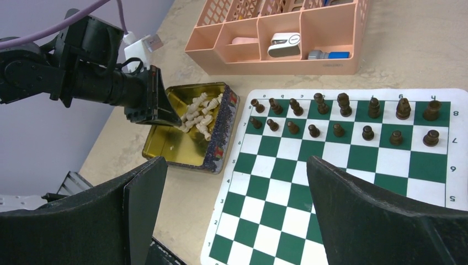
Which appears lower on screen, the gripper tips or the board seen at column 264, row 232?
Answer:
The board seen at column 264, row 232 is lower in the picture.
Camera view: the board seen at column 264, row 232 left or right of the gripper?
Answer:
It's right for the board seen at column 264, row 232.
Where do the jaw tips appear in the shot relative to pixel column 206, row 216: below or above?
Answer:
The jaw tips appear above pixel column 206, row 216 in the shot.
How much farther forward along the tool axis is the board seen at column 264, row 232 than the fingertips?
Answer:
Looks like 3.3 centimeters.
